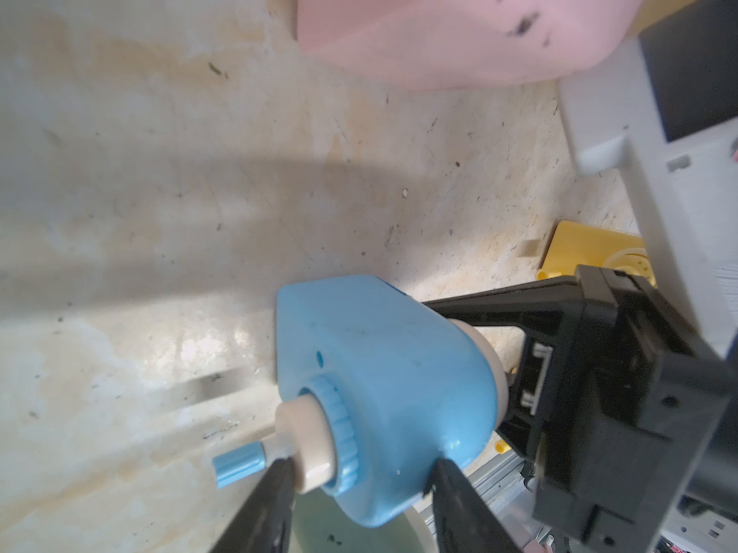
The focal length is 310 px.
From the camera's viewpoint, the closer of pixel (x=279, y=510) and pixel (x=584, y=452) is pixel (x=279, y=510).
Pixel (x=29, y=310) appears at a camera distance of 9 centimetres.
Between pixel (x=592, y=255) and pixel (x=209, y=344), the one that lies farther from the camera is pixel (x=592, y=255).
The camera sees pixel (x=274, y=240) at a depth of 12 centimetres.
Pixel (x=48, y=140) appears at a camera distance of 8 centimetres.
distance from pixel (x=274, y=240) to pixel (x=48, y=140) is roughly 7 centimetres
